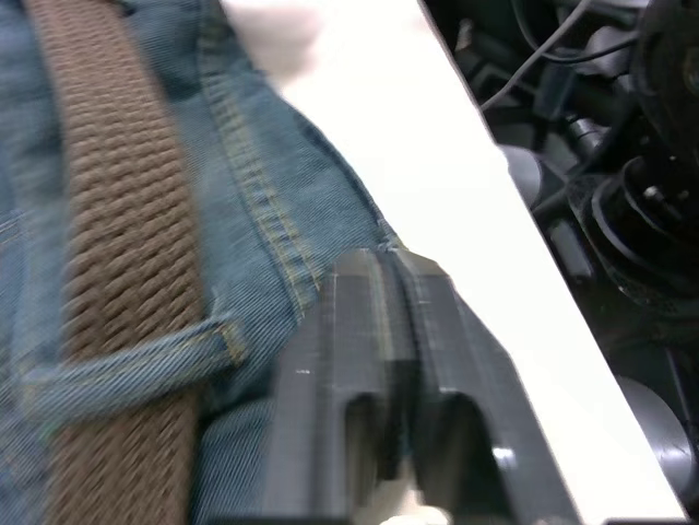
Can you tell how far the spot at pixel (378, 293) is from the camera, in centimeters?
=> 7.1 cm.
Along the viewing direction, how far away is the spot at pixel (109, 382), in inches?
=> 3.3 in.
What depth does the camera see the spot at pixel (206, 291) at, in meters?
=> 0.101 m.
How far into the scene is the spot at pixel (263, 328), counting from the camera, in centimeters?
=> 9.7 cm.
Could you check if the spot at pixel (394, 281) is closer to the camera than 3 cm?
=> No.
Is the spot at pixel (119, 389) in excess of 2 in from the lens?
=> Yes.
